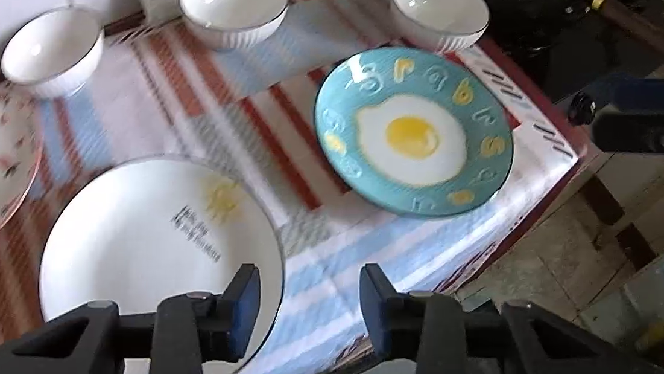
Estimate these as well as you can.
Suppose a half-photo thumbnail must exclude the white plate at x=157, y=228. Which half, left or right, should it show?
Answer:
right
A person stands in front of the camera, facing it. Which of their hands, right or left, is farther from the white plate at x=157, y=228?
Answer:
left
